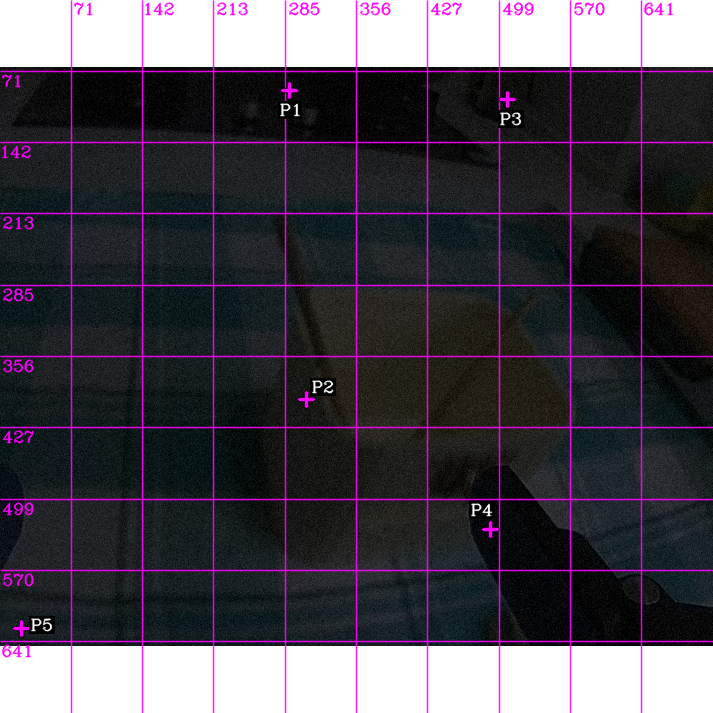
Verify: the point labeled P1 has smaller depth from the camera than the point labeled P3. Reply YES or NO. YES
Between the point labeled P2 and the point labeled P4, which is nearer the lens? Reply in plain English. The point labeled P4 is closer.
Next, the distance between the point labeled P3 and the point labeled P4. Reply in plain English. Approximately 49.5 in.
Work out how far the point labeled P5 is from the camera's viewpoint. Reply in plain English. Around 9.7 in.
